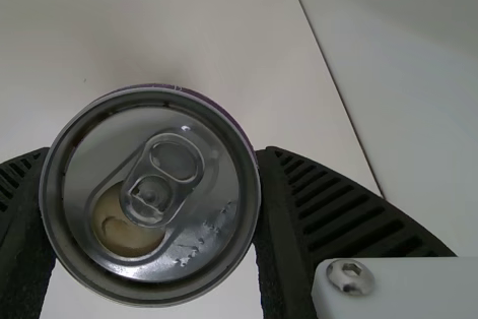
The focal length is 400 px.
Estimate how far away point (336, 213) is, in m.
0.087
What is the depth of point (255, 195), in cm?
9.6
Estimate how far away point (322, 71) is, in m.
0.258
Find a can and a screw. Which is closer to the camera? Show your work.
Can: pixel (149, 196), depth ~ 9.4 cm
Screw: pixel (356, 274), depth ~ 6.6 cm
Compare the depths: 6.6 < 9.4
Closer: screw
